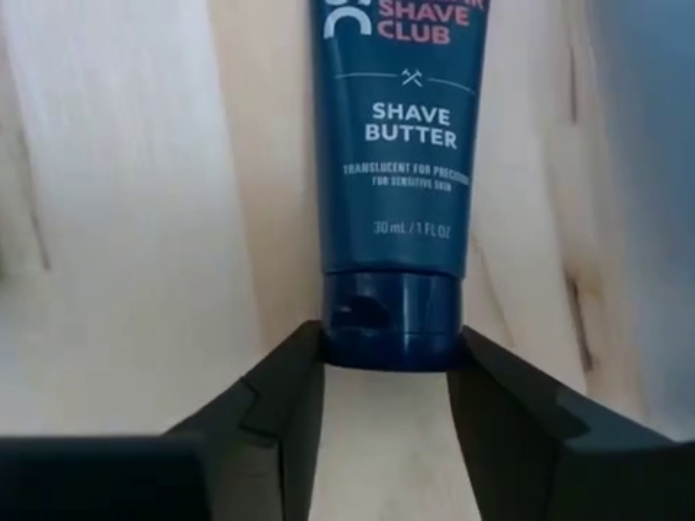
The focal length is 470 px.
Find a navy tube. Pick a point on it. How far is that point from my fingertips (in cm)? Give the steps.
Where the fingertips would meet: at (389, 342), depth ~ 10.9 cm
Navy tube: at (388, 159), depth ~ 9.3 cm
Ahead = object depth - fingertip depth = 9.3 - 10.9 = -1.6 cm
Right of the fingertips ~ -0.2 cm
Down from the fingertips ~ -3.9 cm
Straight-line distance = sqrt(ahead**2 + right**2 + down**2) = sqrt((-1.6)**2 + (-0.2)**2 + (-3.9)**2) = 4.2 cm
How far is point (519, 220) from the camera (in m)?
0.12
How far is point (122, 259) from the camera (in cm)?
10.5
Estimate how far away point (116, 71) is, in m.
0.10
